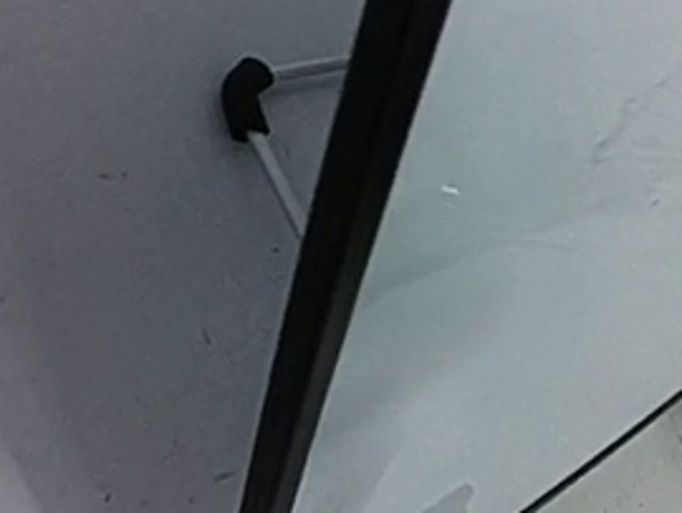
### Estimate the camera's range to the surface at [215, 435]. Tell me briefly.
0.21 m, roughly.

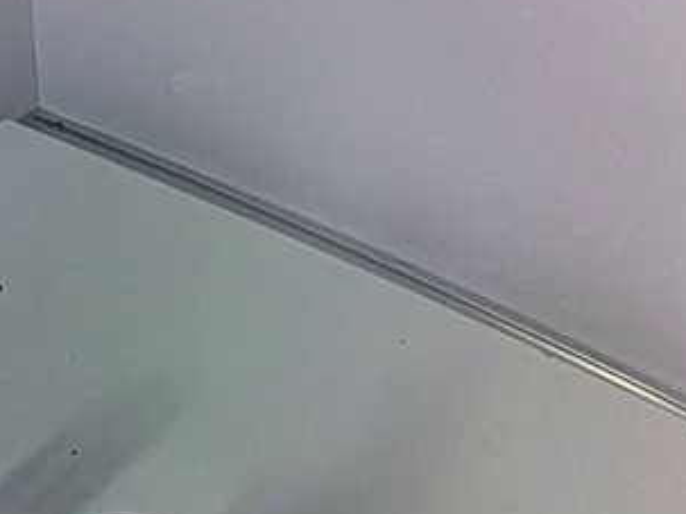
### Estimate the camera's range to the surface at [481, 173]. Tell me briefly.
0.50 m, roughly.

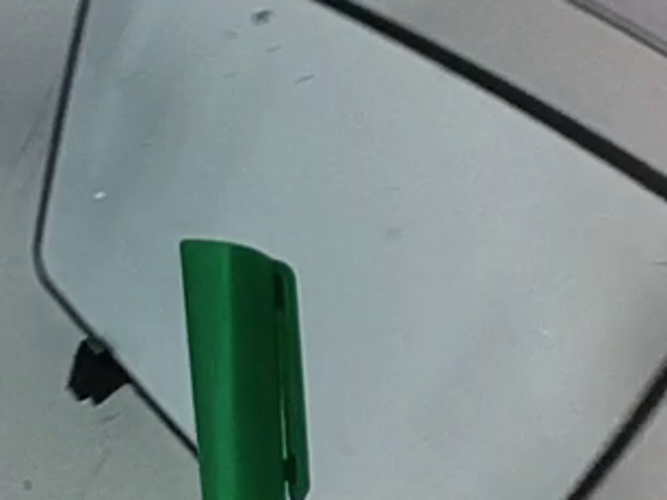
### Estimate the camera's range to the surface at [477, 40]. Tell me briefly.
0.54 m, roughly.

